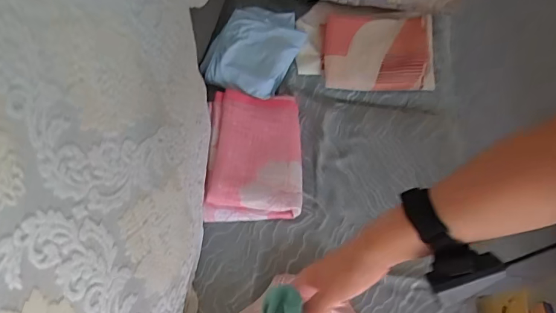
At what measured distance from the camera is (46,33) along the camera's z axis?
17.72 inches

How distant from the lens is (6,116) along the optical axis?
0.40 m

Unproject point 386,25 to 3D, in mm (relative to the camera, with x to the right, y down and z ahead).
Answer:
(254, -307, 956)

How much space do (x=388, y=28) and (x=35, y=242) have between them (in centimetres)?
84.4

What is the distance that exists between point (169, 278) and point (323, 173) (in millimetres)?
384

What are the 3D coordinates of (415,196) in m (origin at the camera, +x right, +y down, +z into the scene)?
(0.142, 0.042, 0.425)

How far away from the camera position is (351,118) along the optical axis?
910 millimetres

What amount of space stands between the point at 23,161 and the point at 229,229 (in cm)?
43.7

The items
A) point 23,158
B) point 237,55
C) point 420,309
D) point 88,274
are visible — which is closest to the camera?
point 23,158

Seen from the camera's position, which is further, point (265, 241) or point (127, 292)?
point (265, 241)

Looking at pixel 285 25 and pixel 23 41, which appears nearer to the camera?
pixel 23 41

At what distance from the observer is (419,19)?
94.4 centimetres

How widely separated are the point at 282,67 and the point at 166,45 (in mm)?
332

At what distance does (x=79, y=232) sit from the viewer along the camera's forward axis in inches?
18.70

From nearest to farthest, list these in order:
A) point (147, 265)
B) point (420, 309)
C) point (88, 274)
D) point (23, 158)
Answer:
1. point (23, 158)
2. point (88, 274)
3. point (147, 265)
4. point (420, 309)

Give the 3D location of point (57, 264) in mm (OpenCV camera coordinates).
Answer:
(-256, 125, 448)

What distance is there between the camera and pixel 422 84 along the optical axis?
36.19 inches

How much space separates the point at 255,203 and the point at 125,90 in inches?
13.10

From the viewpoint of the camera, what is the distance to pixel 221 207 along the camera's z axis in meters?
0.77

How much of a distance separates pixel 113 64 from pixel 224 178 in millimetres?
320

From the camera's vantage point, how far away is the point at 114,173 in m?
0.52

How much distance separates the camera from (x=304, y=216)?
80.9 centimetres

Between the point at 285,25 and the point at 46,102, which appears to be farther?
the point at 285,25
